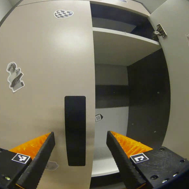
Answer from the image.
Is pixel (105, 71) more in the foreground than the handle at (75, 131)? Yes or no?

no

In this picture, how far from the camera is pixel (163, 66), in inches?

10.5 inches

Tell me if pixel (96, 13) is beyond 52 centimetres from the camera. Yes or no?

no

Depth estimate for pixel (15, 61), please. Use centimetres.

14.1 centimetres

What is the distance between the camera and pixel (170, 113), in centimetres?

24.2 centimetres

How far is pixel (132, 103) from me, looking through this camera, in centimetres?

47.6 centimetres

